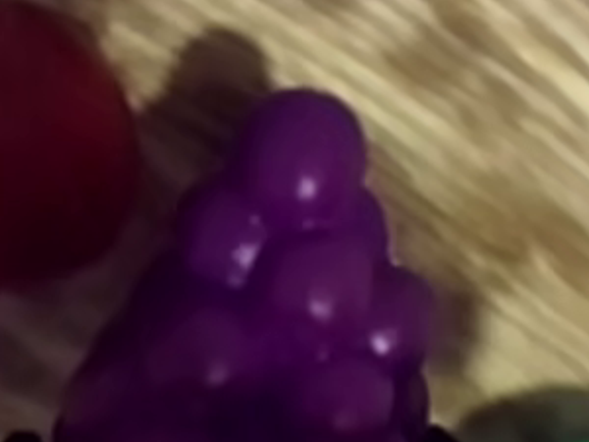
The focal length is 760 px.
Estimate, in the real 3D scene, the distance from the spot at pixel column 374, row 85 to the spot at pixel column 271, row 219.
Around 4.8cm
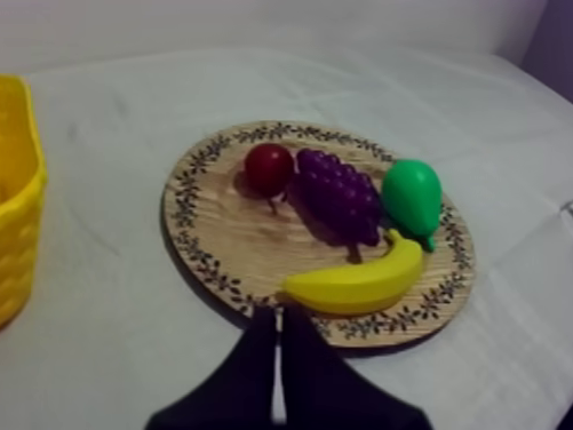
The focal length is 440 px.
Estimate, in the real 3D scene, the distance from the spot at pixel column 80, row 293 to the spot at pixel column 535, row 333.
Around 42.9cm
